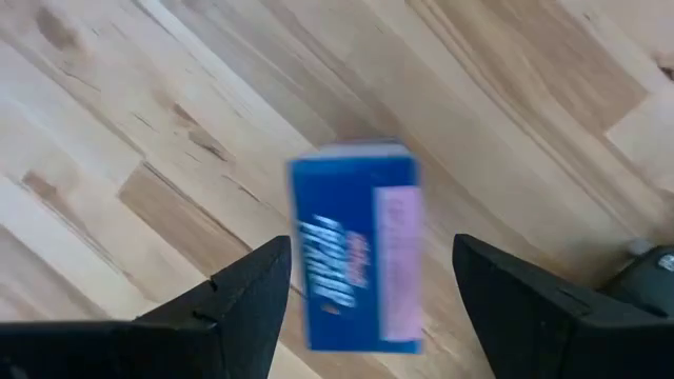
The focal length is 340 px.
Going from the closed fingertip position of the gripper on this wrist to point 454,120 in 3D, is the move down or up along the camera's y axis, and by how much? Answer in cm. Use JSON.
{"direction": "up", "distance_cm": 6.3}

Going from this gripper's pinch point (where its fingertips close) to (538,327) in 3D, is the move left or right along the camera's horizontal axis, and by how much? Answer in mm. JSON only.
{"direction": "right", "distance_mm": 27}

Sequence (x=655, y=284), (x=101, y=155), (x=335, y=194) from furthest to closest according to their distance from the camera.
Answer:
(x=101, y=155), (x=655, y=284), (x=335, y=194)

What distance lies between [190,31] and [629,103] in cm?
28.4

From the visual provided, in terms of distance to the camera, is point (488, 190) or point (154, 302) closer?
point (488, 190)

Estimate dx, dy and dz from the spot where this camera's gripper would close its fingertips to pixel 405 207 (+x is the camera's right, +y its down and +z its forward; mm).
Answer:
(10, -13, 5)

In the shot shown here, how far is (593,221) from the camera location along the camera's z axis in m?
0.224

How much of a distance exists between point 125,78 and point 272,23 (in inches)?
4.41

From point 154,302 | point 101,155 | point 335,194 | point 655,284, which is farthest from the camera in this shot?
point 154,302

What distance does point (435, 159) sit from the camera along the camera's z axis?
22.7 cm

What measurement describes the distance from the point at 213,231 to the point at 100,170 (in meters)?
0.097

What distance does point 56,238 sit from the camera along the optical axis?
27.0cm

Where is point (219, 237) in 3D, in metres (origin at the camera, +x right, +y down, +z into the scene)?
(-0.093, 0.035, 0.255)

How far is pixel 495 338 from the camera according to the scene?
0.273 ft

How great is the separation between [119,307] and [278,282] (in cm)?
25.8

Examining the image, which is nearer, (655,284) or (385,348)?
(385,348)

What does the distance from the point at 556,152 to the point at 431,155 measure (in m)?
0.079

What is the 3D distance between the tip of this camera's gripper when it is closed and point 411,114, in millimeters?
136

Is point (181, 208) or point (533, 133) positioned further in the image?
point (181, 208)

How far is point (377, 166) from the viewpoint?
11.3 centimetres

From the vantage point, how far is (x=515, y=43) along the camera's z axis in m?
0.207

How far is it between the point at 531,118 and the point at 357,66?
115 millimetres

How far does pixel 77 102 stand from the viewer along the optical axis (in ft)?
0.802

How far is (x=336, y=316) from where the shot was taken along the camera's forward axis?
126 millimetres

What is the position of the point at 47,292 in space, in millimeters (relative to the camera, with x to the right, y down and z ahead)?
(-247, 85, 282)

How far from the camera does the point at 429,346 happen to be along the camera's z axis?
0.256 m

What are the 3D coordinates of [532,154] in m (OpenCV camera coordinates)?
(0.122, -0.023, 0.220)
